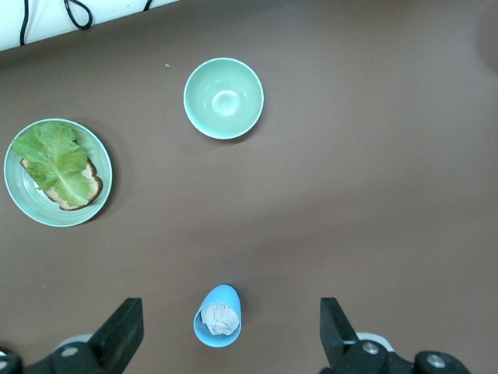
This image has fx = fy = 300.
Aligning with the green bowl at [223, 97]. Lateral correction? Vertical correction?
Left: 41 mm and up: 195 mm.
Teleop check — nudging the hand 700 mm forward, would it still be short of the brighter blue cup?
Nope.
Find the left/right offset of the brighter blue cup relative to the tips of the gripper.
Left: 40 mm.
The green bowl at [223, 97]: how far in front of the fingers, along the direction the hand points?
399 mm.
